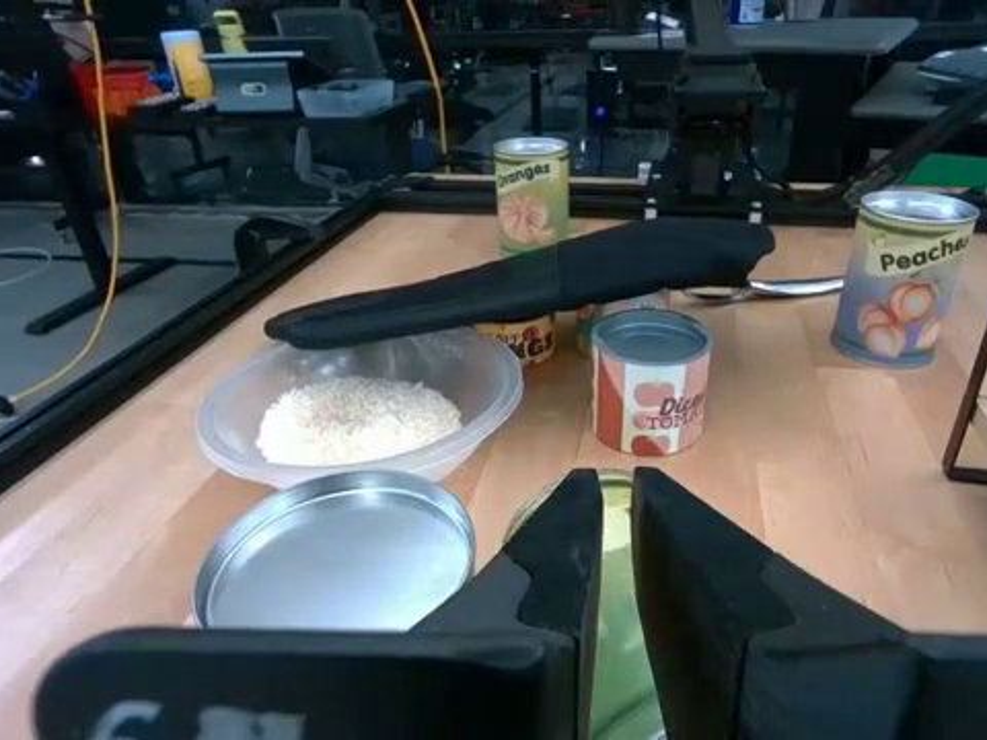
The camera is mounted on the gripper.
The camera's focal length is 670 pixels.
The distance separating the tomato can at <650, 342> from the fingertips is 243 mm.
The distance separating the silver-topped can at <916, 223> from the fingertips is 363 mm.
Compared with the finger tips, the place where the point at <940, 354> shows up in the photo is higher.
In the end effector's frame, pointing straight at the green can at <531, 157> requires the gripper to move up.
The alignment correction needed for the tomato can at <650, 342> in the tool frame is 42 mm to the right and 45 mm down.
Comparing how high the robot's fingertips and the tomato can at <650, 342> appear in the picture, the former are lower.
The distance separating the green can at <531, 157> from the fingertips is 424 mm.
